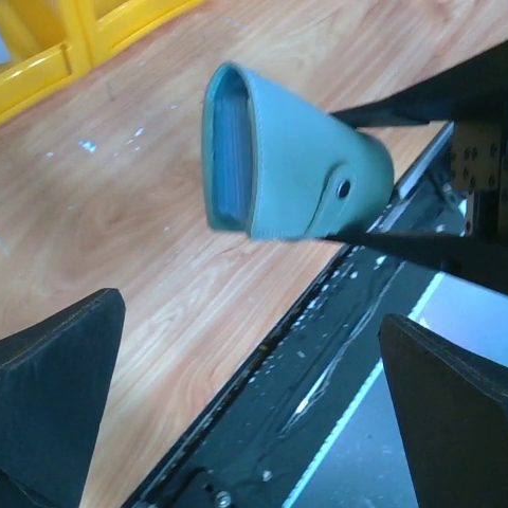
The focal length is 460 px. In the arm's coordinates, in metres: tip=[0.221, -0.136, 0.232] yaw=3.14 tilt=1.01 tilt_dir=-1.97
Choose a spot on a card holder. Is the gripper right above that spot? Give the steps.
Card holder: pixel (288, 170)
Where the gripper would land: (91, 287)
Gap right in the picture ~ 0.040 m
Gap up in the picture ~ 0.058 m
Picture right, in the arm's axes = (cos(yaw), sin(yaw)) = (cos(3.14), sin(3.14)) = (-1.000, 0.002)
Picture up, in the arm's axes = (-sin(yaw), cos(yaw)) = (-0.002, -1.000)
Move = gap right * picture right + gap up * picture up = 0.040 * (-1.000, 0.002) + 0.058 * (-0.002, -1.000) = (-0.040, -0.058) m
Target = tip + move = (0.221, -0.136) + (-0.040, -0.058) = (0.181, -0.194) m
Distance to move = sqrt((-0.040)**2 + (-0.058)**2) = 0.070 m
Lined up (within 0.02 m)? 0.070 >= 0.02, so no
